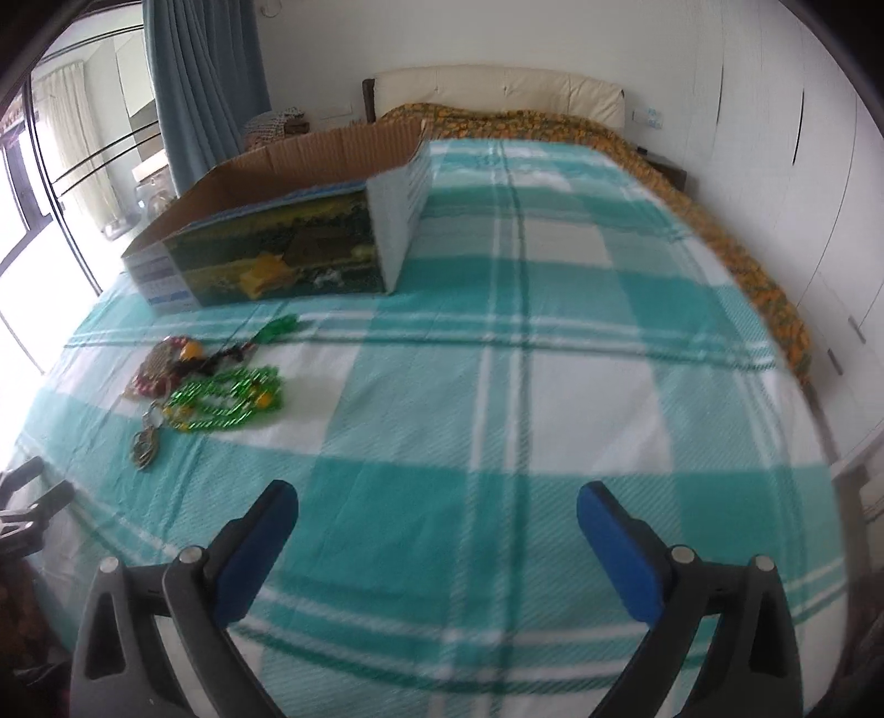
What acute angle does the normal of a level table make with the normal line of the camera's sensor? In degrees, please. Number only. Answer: 42
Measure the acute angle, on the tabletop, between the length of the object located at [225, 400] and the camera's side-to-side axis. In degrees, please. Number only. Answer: 6
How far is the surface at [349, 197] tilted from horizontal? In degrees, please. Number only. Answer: 90
